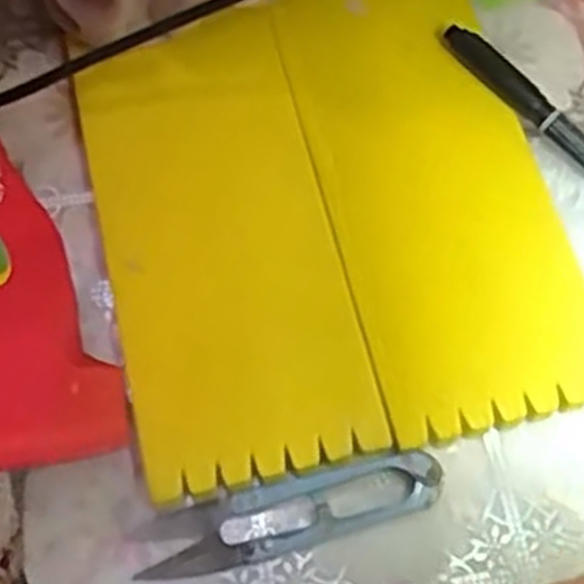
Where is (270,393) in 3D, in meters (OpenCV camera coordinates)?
(-0.007, 0.033, 0.320)

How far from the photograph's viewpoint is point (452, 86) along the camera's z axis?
1.221 ft

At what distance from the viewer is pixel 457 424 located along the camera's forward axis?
320 millimetres

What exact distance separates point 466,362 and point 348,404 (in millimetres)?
42

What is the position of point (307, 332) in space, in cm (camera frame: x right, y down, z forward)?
(0.5, 1.4, 32.9)

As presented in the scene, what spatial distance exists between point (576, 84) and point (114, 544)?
0.824ft

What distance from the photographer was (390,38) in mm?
383

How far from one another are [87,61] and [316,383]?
15.4 cm

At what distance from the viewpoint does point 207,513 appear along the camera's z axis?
1.042ft

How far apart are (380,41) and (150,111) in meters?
0.095

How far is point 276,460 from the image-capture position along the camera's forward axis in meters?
0.315

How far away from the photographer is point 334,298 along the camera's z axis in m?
0.334

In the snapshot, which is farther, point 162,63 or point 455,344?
point 162,63

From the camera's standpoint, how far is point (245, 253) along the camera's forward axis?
342mm

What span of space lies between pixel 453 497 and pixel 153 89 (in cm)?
18.7

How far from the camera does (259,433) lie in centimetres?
31.6

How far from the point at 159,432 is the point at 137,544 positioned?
3.7 centimetres

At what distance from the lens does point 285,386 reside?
12.65 inches

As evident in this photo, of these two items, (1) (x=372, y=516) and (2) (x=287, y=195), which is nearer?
(1) (x=372, y=516)

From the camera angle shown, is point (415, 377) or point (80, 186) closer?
point (415, 377)

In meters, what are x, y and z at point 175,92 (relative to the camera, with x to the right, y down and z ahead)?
(-0.045, -0.077, 0.371)
